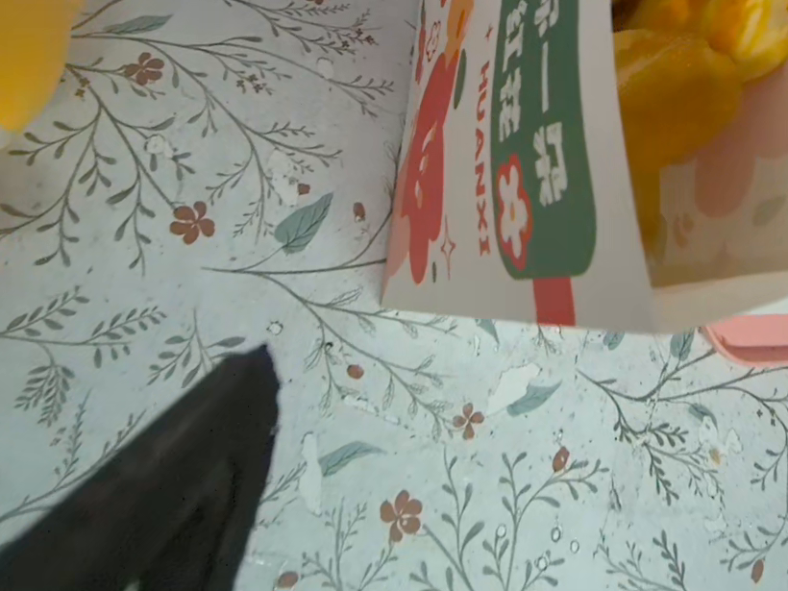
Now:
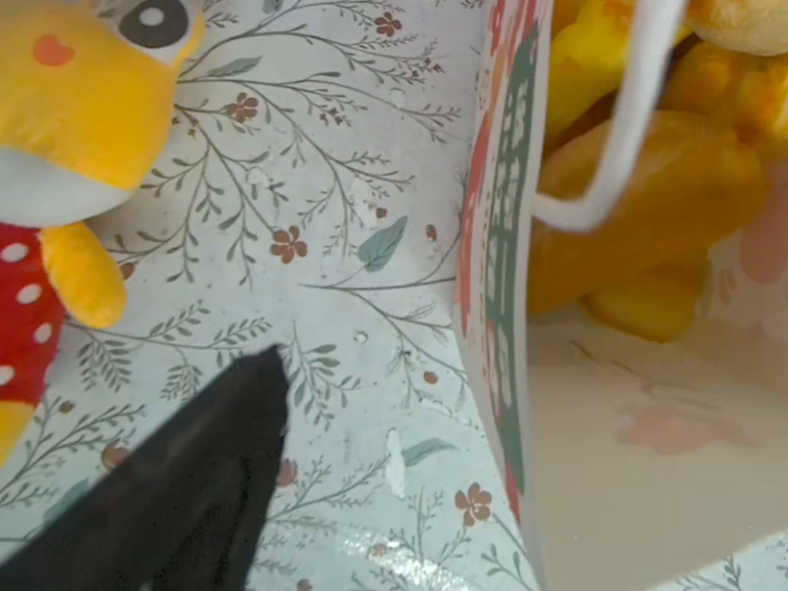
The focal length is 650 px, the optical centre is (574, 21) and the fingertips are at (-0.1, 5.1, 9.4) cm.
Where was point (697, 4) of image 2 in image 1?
out of view
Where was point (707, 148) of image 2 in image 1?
[687, 49]
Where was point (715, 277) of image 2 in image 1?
[669, 227]
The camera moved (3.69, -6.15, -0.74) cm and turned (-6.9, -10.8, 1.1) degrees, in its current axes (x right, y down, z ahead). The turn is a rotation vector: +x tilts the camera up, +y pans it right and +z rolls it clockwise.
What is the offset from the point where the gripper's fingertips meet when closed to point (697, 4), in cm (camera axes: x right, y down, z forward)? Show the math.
Match in image 1: out of view, so can't triangulate
Depth ~ 23.9 cm
Right of the camera = (x - centre x) * depth / focal length = (697 - 574) * 23.9 / 650 = 4.5 cm
Down from the camera = (y - centre y) * depth / focal length = (4 - 21) * 23.9 / 650 = -0.6 cm
Offset = (right, down, depth) - fingertips = (4.5, -0.6, 23.9) - (-0.1, 5.1, 9.4) = (4.6, -5.7, 14.5) cm
Would the fingertips close on that exact spot? no
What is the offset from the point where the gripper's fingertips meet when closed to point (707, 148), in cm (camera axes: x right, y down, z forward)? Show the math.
Match in image 1: (687, 49)
Lens distortion: small
Without the rotation = (687, 49) rotated by (6.9, 10.8, -1.1) degrees = (819, -34)
Parallax in y = -34 - 148 = -182 px
Pixels from centre = -34 - 21 = -55 px
Depth = (focal length * move down - pixels from centre * move ahead) / parallax = (650 * (-6.15) - (-55) * (-0.74)) / (-182) = (-3997.5 - 40.7) / (-182) = -4038.2 / (-182) = 22.2 cm
Right of the camera ~ 4.6 cm
Down from the camera ~ 4.1 cm
Offset = (right, down, depth) - fingertips = (4.6, 4.1, 22.2) - (-0.1, 5.1, 9.4) = (4.7, -1.0, 12.8) cm
Would the fingertips close on that exact spot? no
